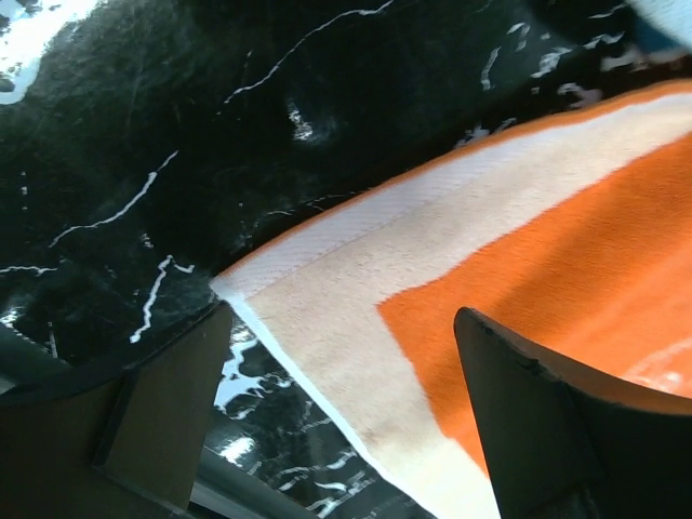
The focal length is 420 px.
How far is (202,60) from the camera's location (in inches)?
4.86

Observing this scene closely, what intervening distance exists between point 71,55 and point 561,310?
217mm

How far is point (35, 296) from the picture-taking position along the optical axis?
0.486 feet

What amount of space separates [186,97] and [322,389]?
0.14 m

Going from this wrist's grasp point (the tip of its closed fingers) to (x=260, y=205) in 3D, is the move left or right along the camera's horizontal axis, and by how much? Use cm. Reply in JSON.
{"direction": "left", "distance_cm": 3.0}

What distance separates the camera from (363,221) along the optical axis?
0.542ft

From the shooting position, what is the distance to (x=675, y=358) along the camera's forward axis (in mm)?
276

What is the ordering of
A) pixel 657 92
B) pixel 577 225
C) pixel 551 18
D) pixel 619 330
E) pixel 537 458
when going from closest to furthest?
pixel 537 458 → pixel 551 18 → pixel 657 92 → pixel 577 225 → pixel 619 330

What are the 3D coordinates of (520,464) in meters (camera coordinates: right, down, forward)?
(0.040, 0.046, 0.095)

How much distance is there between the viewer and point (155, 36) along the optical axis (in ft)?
0.39

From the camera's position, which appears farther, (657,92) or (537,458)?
(657,92)

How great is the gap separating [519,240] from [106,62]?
16.9cm

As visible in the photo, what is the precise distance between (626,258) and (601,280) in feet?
0.05

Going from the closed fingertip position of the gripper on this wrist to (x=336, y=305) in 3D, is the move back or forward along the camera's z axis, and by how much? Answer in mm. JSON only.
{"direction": "forward", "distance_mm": 34}

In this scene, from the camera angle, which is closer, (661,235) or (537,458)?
(537,458)

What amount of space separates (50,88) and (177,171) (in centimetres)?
4.0

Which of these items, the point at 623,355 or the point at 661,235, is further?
the point at 623,355

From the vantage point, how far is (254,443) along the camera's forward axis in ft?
0.72

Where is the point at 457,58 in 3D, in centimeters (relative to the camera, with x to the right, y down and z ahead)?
(3.7, -6.9, 14.2)

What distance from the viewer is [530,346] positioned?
10.4 cm

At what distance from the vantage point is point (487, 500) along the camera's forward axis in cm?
31.9

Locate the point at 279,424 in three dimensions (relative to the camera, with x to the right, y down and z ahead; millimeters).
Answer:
(-35, 83, 217)

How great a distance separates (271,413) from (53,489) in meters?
0.15

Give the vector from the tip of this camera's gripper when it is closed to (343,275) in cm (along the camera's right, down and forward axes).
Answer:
(0.0, -1.4, 2.7)

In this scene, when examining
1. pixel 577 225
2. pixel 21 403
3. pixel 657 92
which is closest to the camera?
pixel 21 403

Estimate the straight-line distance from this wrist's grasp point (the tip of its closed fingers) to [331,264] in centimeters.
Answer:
2.9

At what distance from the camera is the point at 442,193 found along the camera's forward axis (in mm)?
167
